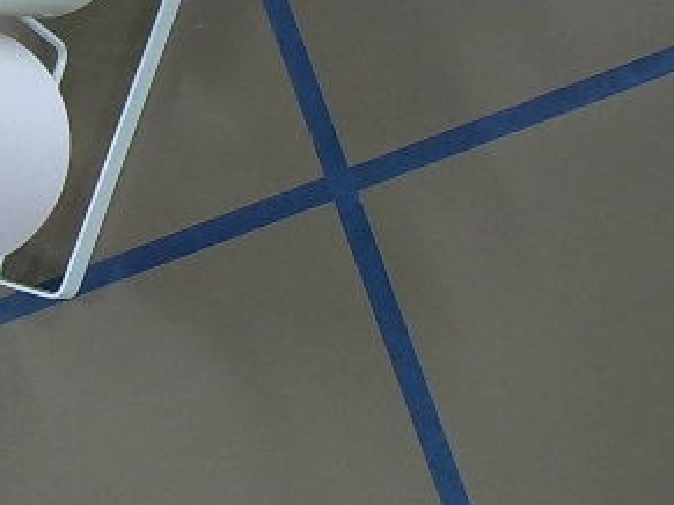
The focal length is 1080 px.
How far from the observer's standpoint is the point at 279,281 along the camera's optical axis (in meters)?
0.42

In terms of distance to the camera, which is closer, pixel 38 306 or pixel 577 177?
pixel 577 177

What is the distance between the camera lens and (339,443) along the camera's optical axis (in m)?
0.41

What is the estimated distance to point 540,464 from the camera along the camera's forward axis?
0.40 metres

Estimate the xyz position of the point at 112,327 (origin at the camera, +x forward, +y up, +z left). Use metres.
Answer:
(0.433, -0.028, 0.085)

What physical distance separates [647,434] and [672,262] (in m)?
0.07

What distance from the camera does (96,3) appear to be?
441mm

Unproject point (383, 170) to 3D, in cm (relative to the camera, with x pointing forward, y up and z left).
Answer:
(41.9, 3.2, -1.8)

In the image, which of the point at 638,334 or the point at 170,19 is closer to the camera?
the point at 638,334

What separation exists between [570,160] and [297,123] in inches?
4.24

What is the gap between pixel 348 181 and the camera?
421mm

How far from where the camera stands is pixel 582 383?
1.315 ft

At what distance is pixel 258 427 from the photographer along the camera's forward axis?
1.380 feet

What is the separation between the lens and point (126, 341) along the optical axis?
43.1 cm

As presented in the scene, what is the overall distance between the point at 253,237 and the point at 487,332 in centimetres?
9.7

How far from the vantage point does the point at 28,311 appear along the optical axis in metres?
0.44

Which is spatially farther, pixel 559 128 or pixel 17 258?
pixel 17 258

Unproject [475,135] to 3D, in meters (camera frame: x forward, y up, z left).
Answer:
(0.414, 0.045, -0.053)

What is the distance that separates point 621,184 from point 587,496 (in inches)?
4.65

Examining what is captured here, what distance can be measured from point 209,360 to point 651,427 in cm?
16.9

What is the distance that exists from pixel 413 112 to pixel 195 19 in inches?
3.72
